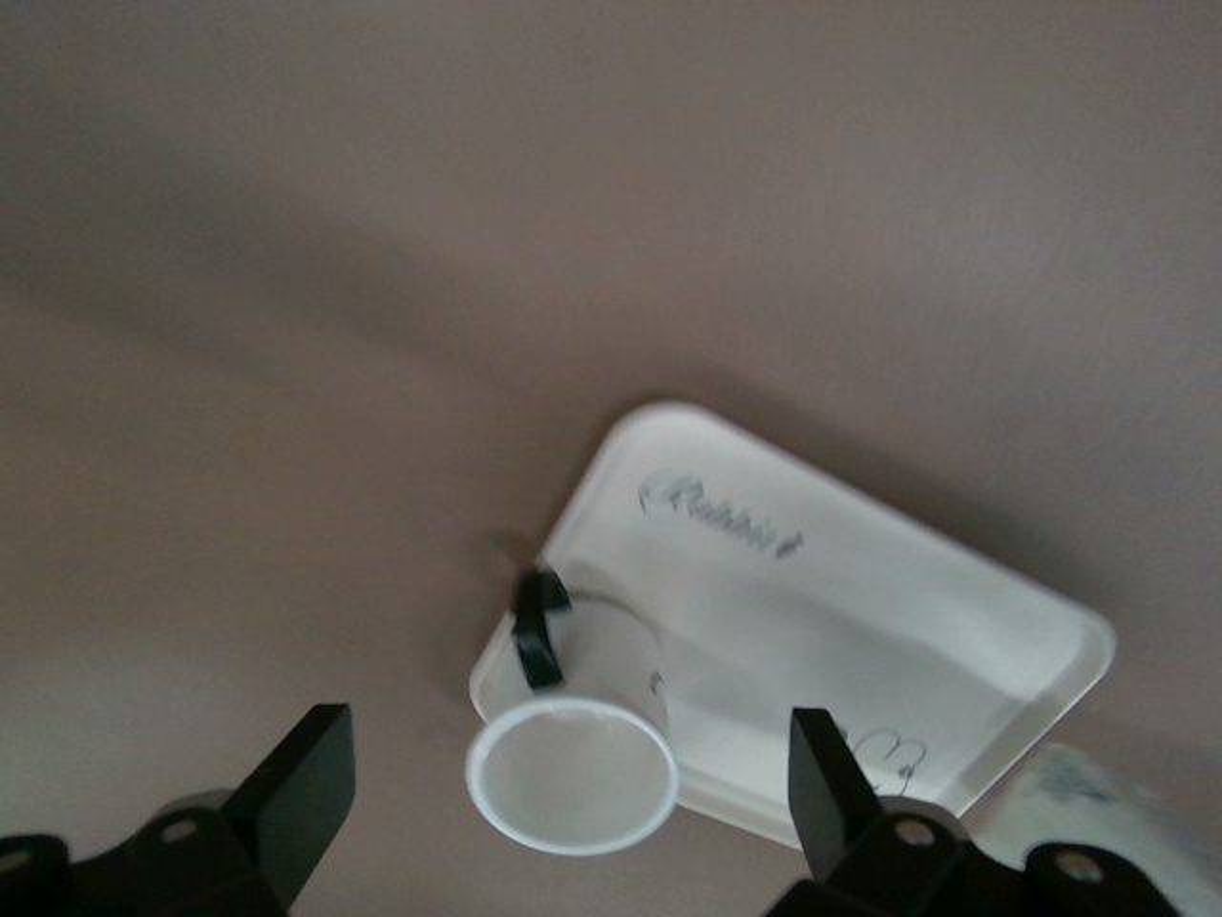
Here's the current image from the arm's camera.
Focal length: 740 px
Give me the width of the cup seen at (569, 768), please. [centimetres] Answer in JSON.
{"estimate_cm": 8}

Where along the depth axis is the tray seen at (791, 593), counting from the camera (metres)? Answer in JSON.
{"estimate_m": 0.39}

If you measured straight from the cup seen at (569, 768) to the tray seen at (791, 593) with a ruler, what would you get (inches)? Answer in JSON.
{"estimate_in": 6}

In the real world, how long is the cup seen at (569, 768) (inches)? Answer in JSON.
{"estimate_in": 5}

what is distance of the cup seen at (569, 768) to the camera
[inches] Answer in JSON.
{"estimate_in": 15}

